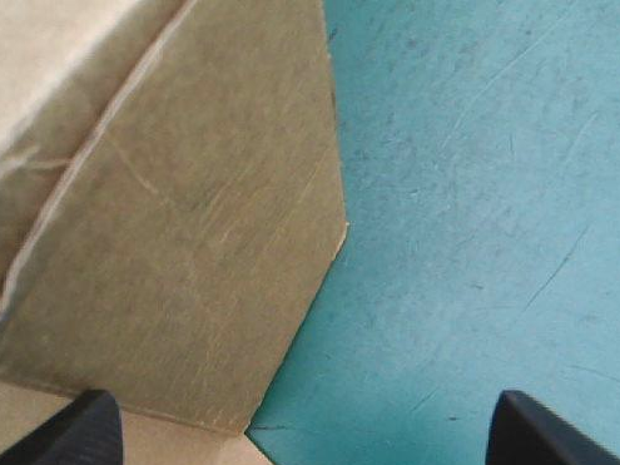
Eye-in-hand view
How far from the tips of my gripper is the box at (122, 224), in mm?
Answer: 53 millimeters.
